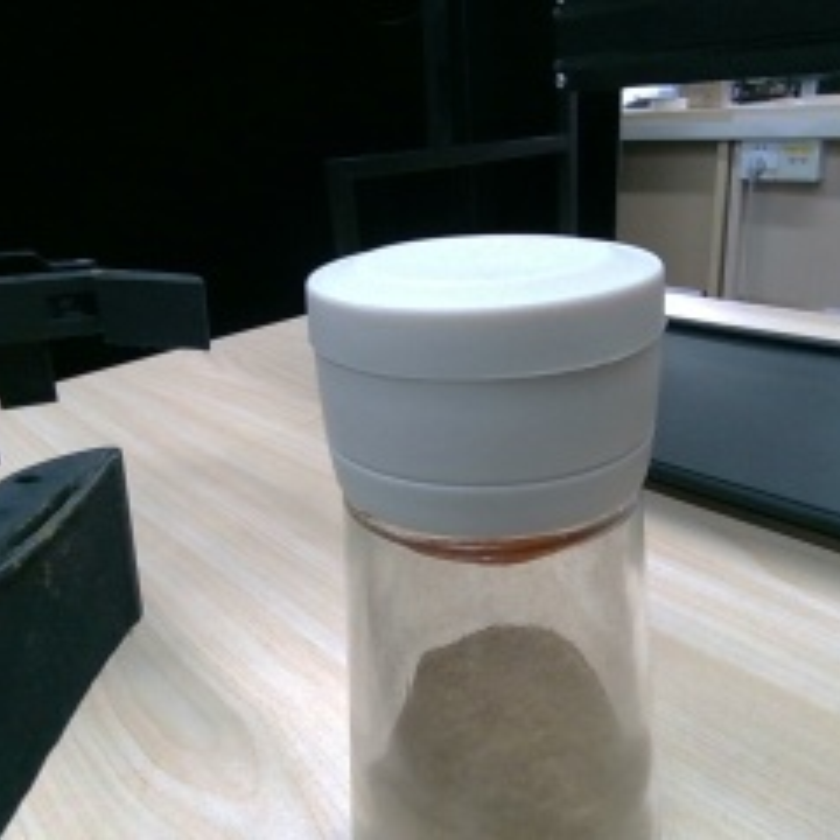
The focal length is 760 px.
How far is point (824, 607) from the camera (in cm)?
25.6
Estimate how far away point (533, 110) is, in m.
1.47
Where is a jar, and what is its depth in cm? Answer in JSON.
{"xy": [495, 579], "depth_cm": 11.4}
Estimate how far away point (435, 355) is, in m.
0.10
